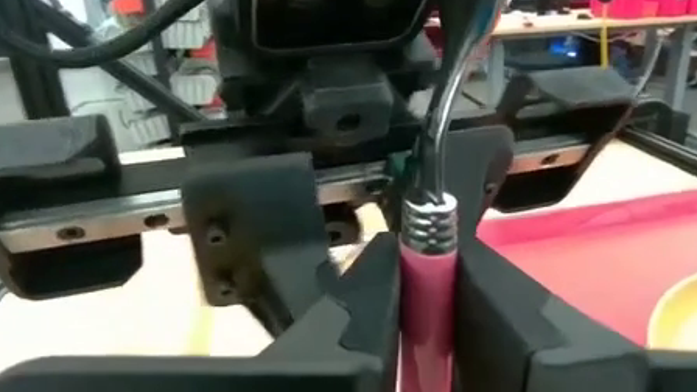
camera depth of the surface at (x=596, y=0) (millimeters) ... 2506
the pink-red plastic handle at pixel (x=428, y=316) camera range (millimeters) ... 87
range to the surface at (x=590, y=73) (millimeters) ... 148
